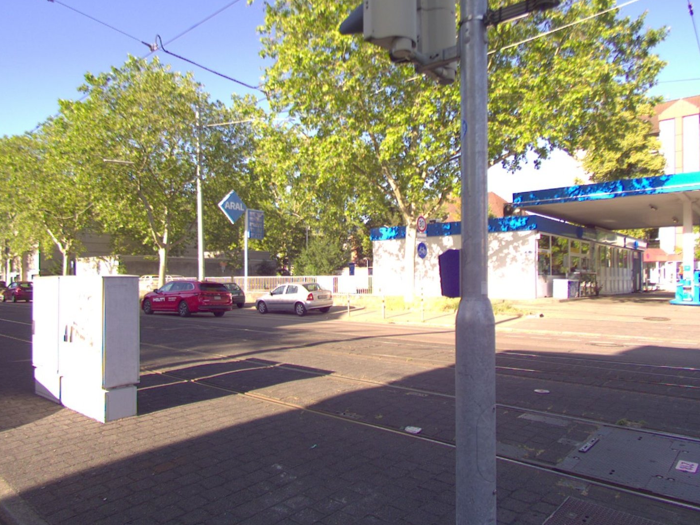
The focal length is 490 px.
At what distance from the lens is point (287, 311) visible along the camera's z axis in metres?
21.7

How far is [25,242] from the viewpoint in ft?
147

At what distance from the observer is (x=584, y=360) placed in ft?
25.8

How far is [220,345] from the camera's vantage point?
9.98m

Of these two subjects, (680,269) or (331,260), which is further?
(680,269)

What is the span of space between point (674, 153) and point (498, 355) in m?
53.0

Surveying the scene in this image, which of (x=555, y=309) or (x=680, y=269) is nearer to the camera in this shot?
(x=555, y=309)

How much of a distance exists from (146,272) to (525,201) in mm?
36852

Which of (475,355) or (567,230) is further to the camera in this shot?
(567,230)

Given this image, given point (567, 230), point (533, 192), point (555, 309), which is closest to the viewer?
point (555, 309)

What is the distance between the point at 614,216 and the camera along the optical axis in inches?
1083

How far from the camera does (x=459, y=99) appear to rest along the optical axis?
187cm

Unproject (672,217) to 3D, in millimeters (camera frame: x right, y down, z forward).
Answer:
(18351, -2467, 28075)

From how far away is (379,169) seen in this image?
22.8 m

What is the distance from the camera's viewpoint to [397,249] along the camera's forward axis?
27.9 meters

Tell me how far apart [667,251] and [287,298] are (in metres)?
45.7

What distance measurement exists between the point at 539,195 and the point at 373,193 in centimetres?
807

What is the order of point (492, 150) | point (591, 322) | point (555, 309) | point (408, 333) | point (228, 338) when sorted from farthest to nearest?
point (555, 309)
point (591, 322)
point (408, 333)
point (228, 338)
point (492, 150)

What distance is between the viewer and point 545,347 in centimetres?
986

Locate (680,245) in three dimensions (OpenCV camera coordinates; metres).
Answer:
(33.34, -1.63, 49.79)

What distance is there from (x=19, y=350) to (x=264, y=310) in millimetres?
13377

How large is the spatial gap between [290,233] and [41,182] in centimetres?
2575

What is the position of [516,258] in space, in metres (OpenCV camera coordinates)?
(7.95, -0.17, 23.42)
